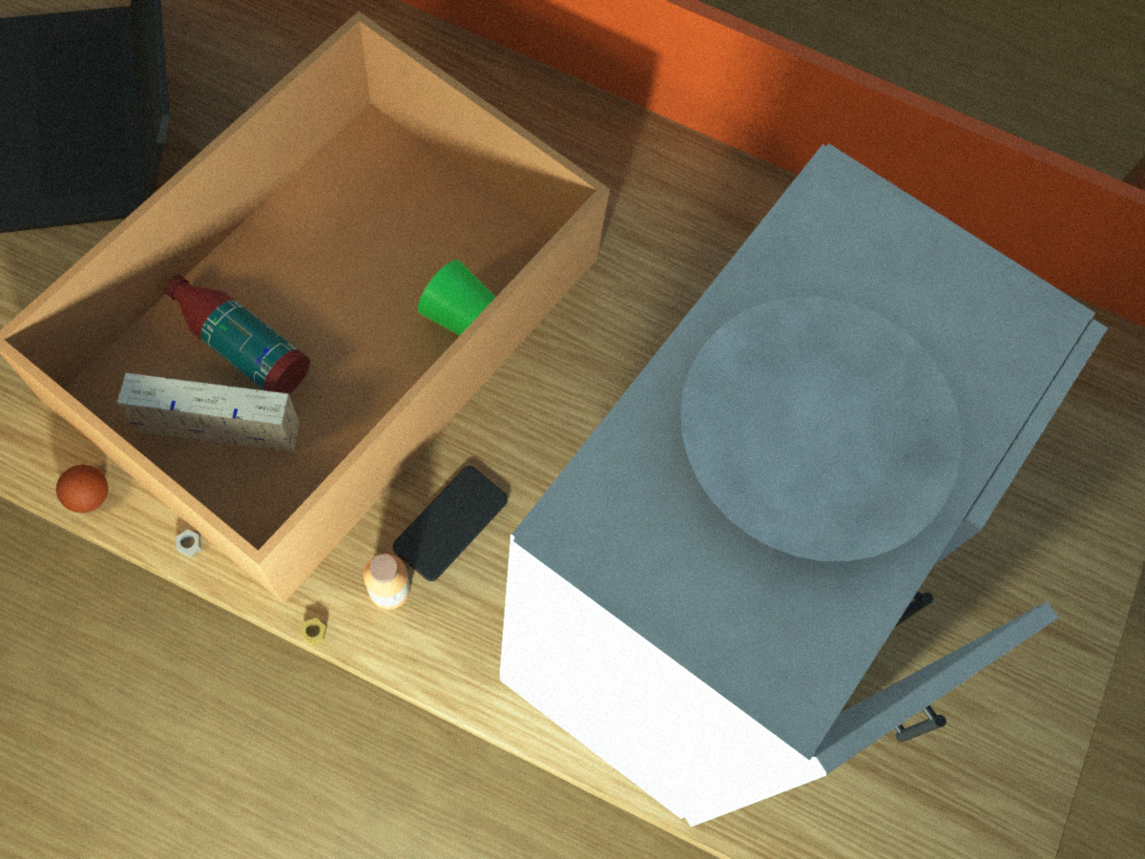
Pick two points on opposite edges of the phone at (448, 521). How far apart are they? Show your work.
Real size ≈ 6.9 cm
Edge pixels: (429, 504), (471, 542)
Apparent size = √((471 − 429)² + (542 − 504)²) = 57 px
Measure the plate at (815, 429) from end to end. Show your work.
Real size ≈ 20.8 cm
Edge pixels: (681, 429), (960, 429)
Apparent size = 960 − 681 = 279 px
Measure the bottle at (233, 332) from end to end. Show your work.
Real size ≈ 20.9 cm
Edge pixels: (168, 281), (299, 384)
Apparent size = √((299 − 168)² + (384 − 281)²) = 167 px
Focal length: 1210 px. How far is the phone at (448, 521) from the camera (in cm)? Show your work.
Distance from the camera = focal length × real size / apparent size = 1210 × 6.9 / 57 = 146.5 cm
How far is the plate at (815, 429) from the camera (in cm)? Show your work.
Distance from the camera = focal length × real size / apparent size = 1210 × 20.8 / 279 = 90.2 cm
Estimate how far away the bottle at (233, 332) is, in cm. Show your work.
Distance from the camera = focal length × real size / apparent size = 1210 × 20.9 / 167 = 151.4 cm
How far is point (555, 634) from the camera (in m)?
1.013
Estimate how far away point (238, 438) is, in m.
1.451
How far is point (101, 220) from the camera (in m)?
1.573
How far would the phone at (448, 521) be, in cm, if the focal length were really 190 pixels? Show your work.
Distance from the camera = focal length × real size / apparent size = 190 × 6.9 / 57 = 23.0 cm
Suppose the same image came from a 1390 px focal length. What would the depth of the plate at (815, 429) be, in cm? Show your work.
Distance from the camera = focal length × real size / apparent size = 1390 × 20.8 / 279 = 103.6 cm
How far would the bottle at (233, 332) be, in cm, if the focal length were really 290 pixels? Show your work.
Distance from the camera = focal length × real size / apparent size = 290 × 20.9 / 167 = 36.3 cm
